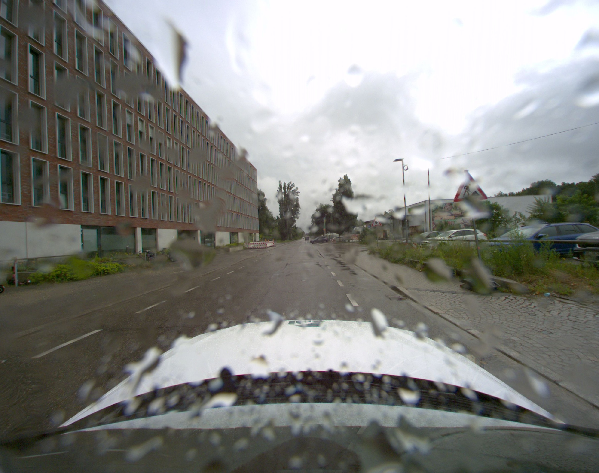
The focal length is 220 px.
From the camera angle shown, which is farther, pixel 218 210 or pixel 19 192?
pixel 218 210

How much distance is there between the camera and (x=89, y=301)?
22.2ft

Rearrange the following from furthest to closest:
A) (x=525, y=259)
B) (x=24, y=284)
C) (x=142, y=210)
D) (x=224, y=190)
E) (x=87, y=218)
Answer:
(x=224, y=190), (x=142, y=210), (x=87, y=218), (x=24, y=284), (x=525, y=259)

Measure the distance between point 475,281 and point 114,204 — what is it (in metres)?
24.3

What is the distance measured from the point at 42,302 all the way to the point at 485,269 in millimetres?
13208

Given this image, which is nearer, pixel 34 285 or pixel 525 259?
pixel 525 259

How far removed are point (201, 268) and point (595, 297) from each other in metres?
16.3

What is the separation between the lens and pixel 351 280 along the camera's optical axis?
791 cm

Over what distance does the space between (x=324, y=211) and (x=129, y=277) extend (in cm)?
6304

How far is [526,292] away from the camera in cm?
496

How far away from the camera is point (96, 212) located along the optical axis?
1715 cm

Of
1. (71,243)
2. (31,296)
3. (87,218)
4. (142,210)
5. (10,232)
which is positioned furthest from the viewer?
(142,210)

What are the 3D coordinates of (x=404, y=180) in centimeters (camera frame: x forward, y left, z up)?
(1497, -674, 359)

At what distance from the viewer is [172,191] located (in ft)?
86.5

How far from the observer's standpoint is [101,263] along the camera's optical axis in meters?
14.6

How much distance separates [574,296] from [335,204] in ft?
149

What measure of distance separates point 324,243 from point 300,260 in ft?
128

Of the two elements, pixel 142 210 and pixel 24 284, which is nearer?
pixel 24 284

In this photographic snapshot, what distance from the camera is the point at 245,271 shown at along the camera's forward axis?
1176cm

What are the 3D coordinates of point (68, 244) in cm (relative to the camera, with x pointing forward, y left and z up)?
(1515, 1590, -60)

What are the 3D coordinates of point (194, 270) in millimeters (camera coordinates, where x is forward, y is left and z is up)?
(14032, 6825, -2162)

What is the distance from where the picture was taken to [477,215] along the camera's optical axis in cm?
2571

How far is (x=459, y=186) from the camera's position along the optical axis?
222 inches
